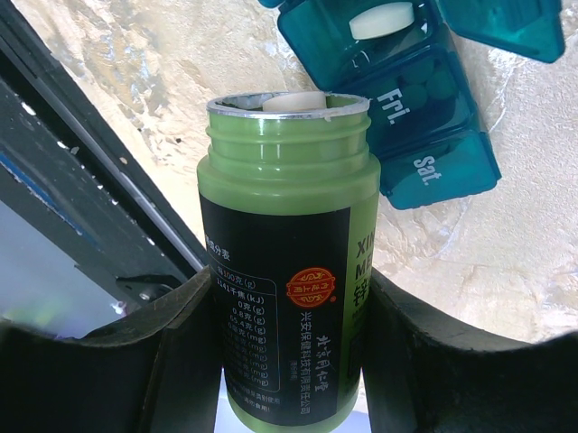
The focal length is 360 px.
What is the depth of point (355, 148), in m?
0.084
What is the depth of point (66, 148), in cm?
20.8
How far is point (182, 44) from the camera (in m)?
0.139
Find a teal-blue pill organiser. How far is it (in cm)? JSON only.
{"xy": [415, 81], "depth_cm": 10.2}
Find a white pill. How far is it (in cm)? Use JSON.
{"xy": [381, 20], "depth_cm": 10.4}
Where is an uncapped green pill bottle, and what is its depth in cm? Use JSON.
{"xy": [287, 262], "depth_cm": 8.7}
